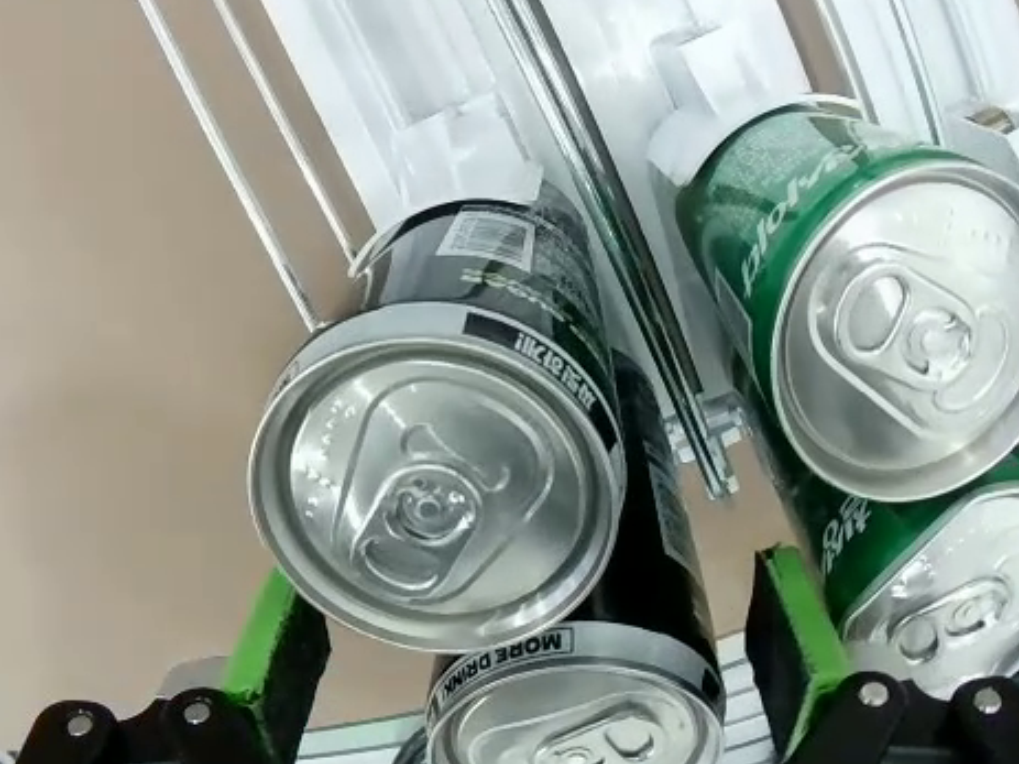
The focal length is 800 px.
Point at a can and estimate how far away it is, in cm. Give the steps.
Pixel: (436, 474)
Edge pixels: (252, 460), (610, 398)
Apparent size = sqrt((610 - 252)**2 + (460 - 398)**2) = 363 px
Physical size ~ 5.2 cm
Depth = focal length * physical size / apparent size = 800 * 5.2 / 363 = 11.5 cm
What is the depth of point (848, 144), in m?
0.110
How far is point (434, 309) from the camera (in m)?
0.108
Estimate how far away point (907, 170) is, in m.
0.090
